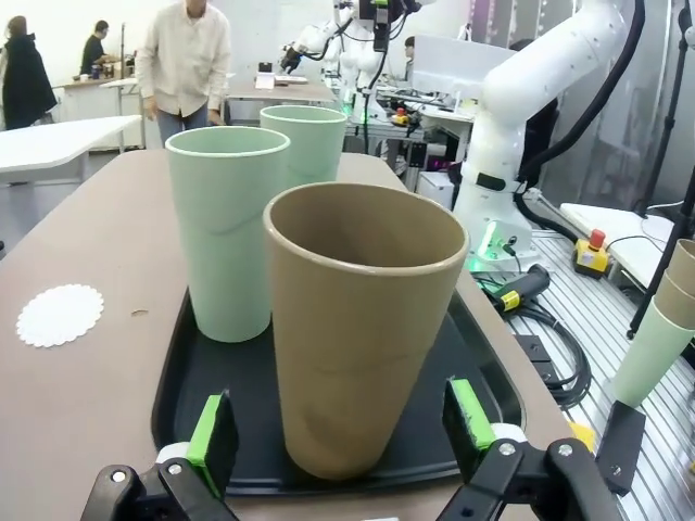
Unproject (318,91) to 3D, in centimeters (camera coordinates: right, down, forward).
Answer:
(-15.5, -100.5, 215.2)

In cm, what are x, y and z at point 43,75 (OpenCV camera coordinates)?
(-280.0, -175.1, 257.1)

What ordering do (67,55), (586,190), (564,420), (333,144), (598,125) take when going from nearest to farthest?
(564,420) → (333,144) → (598,125) → (586,190) → (67,55)

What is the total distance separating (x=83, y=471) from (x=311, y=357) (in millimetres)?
183

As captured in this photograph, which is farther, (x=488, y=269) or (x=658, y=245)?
(x=658, y=245)

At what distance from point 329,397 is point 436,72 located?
2331 mm

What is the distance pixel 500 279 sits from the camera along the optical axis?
28.76 inches

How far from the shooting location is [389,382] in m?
0.16

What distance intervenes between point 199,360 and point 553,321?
0.57 m

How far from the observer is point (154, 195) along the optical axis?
1.829ft

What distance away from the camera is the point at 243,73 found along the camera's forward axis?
15.196 ft

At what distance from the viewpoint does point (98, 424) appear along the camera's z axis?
22.0 cm

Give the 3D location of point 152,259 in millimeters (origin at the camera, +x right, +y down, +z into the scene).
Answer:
(-215, -4, 405)

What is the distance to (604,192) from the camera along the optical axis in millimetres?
2864

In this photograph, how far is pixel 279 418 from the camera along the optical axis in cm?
25.2

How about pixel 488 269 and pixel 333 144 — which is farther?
pixel 488 269

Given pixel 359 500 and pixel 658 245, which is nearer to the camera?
pixel 359 500

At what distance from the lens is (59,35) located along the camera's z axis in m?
3.33

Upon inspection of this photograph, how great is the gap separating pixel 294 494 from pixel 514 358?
0.23m

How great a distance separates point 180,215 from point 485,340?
26.5cm

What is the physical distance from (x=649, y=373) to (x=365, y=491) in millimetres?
458

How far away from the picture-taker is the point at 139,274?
14.95 inches

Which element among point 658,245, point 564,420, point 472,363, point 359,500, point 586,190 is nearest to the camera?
point 359,500
